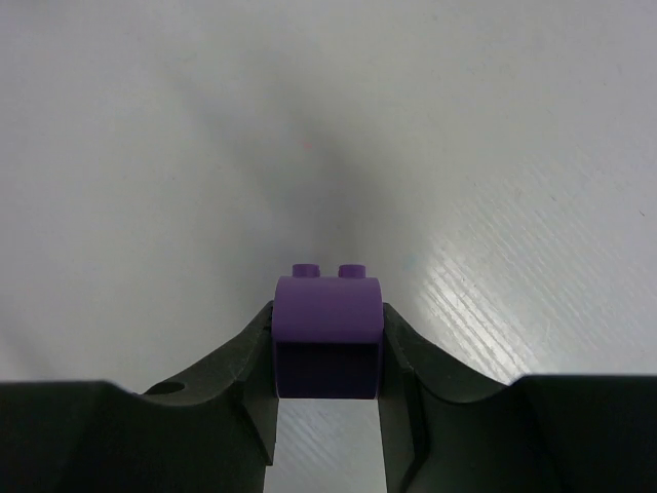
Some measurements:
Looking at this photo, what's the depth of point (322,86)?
0.190 m
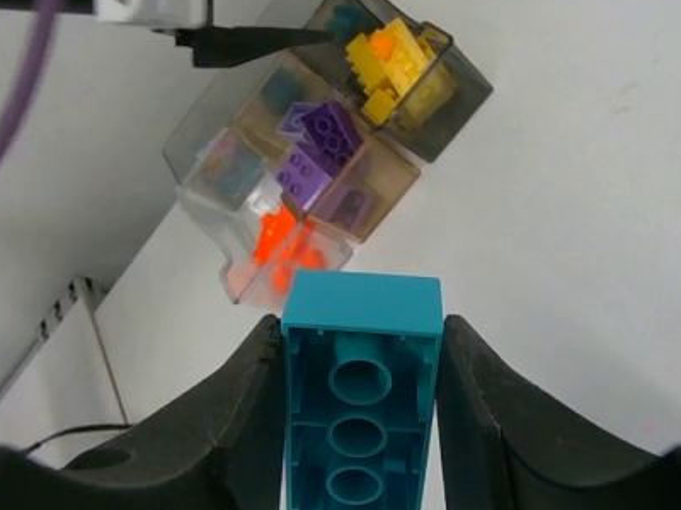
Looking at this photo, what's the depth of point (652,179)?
0.378 m
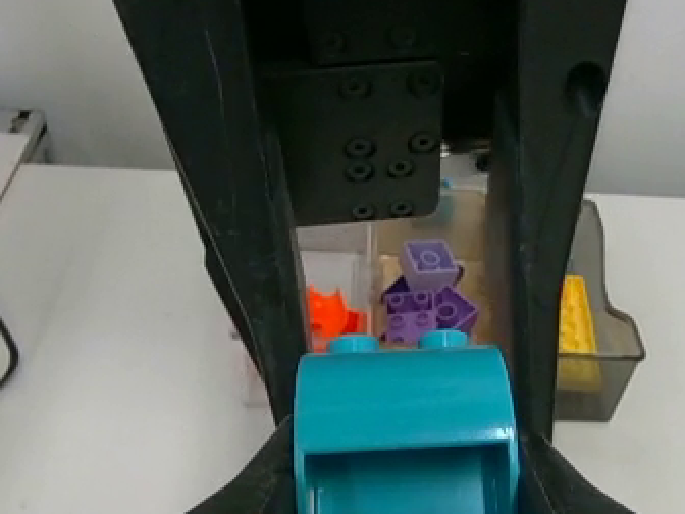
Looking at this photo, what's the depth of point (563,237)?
0.153 m
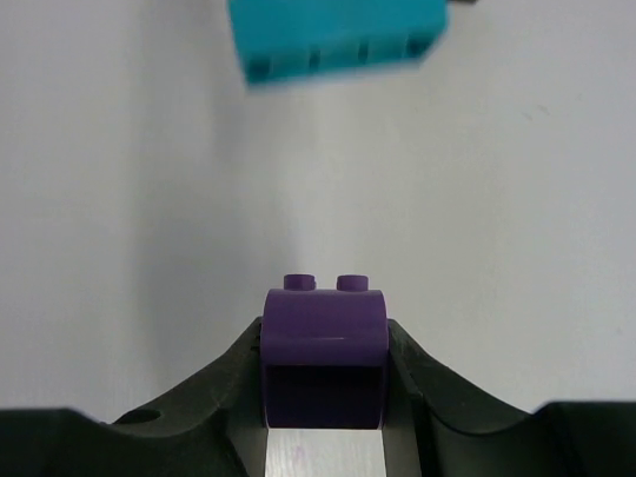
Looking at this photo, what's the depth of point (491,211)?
0.341 m
